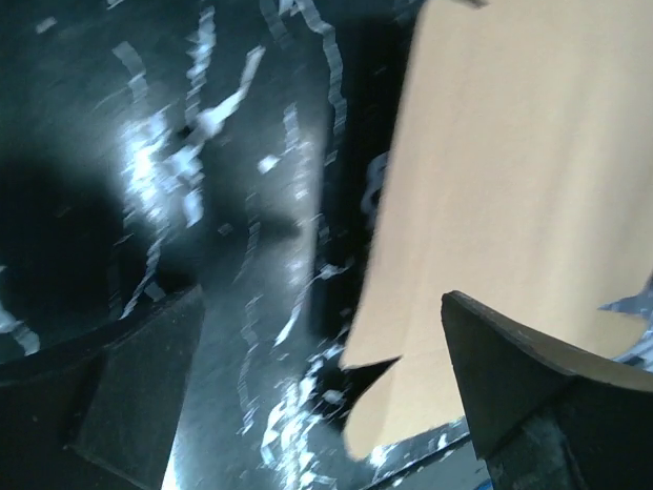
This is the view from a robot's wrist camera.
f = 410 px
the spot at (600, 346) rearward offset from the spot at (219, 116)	25.2 cm.
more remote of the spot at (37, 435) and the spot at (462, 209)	The spot at (462, 209).
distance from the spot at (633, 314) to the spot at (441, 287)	32.7 cm.
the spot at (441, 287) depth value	23.1 cm.
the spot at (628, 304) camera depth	40.8 cm.
